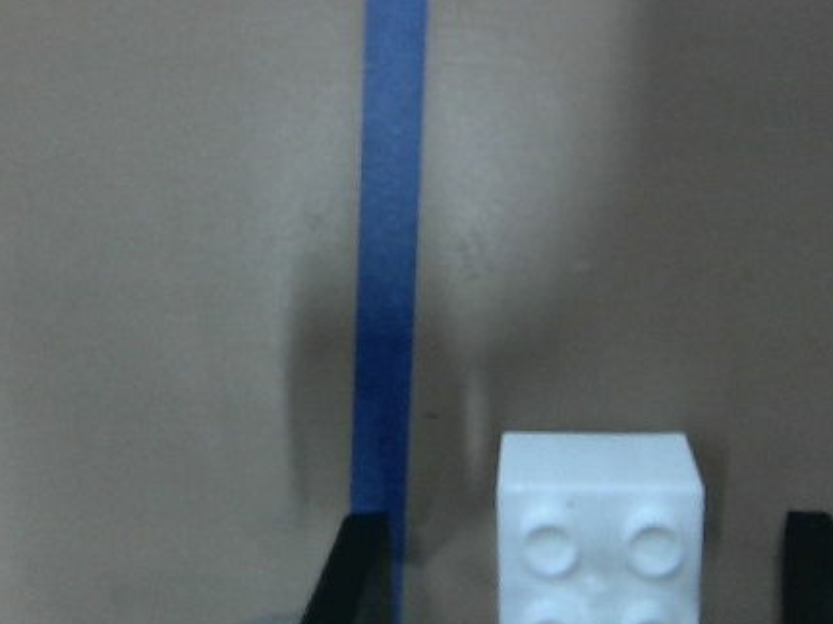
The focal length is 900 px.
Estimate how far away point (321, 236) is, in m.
0.154
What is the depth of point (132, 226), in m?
0.155
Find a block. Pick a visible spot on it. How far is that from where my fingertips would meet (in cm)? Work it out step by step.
Where the fingertips would meet: at (594, 543), depth ≈ 16.0 cm
Block: at (600, 509), depth ≈ 14.4 cm
Forward = object depth - fingertip depth = 14.4 - 16.0 = -1.6 cm
Right of the fingertips ≈ 0.0 cm
Down from the fingertips ≈ -1.1 cm
Distance = √(forward² + right² + down²) = √((-1.6)² + 0.0² + (-1.1)²) = 1.9 cm
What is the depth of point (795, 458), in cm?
16.0
